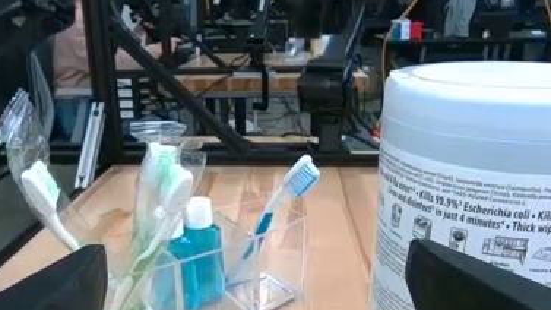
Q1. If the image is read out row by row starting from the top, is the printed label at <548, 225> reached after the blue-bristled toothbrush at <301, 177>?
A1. yes

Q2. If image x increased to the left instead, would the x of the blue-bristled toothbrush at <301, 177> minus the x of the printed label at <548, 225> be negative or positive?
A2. positive

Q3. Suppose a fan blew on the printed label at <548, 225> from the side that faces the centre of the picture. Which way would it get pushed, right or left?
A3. right

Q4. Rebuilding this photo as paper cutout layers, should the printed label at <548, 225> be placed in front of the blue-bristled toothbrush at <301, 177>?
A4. yes

